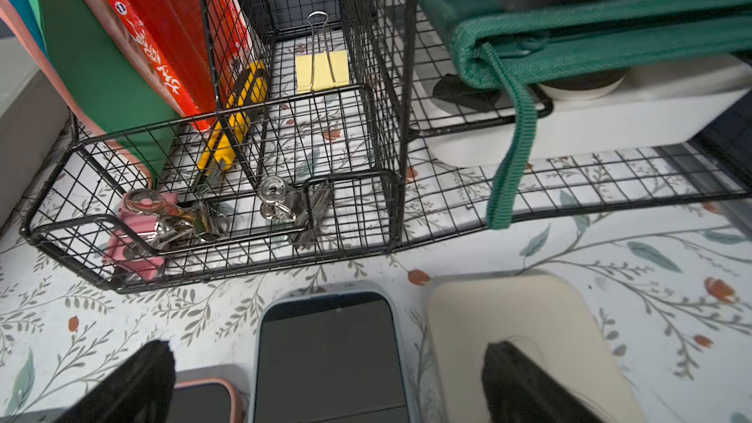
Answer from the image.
Input: What forward distance along the gripper's axis separates the fingertips from the blue-edged phone at pixel (328, 370)? A rough figure will do.
Output: approximately 40mm
Input: left or right for the pink-edged phone at pixel (202, 421)
Output: left
Input: Could you work out how far sideways the hand needs to shift to line up with the beige slab at pixel (526, 319)? A rough figure will do.
Output: 98mm right
Input: how much to move the arm left or right and up or down so it lines up with the blue-edged phone at pixel (328, 370)
A rough figure will do.
Output: 3mm left, then 65mm down
Input: In the tool frame, what's the up-or-down component of the offset to the pink-edged phone at pixel (202, 421) from the tool axis? A rough figure will do.
Output: 78mm down
